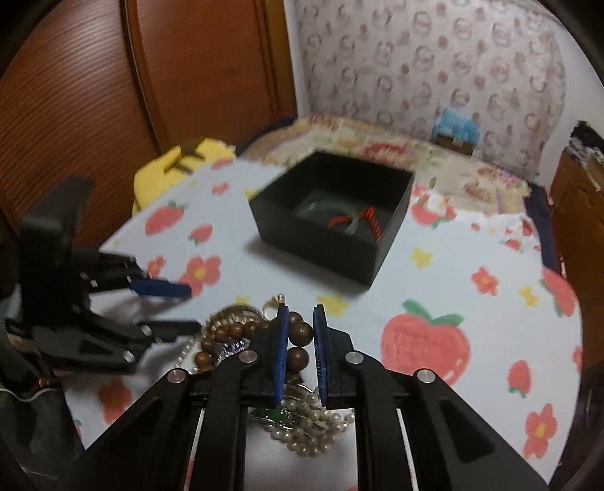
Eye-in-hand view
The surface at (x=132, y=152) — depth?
It's roughly 66.2 centimeters from the lens.
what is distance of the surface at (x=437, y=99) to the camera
Approximately 129.2 centimeters.
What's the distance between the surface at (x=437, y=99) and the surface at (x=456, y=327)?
My estimate is 195.5 centimeters.
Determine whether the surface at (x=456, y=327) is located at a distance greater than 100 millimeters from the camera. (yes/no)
yes
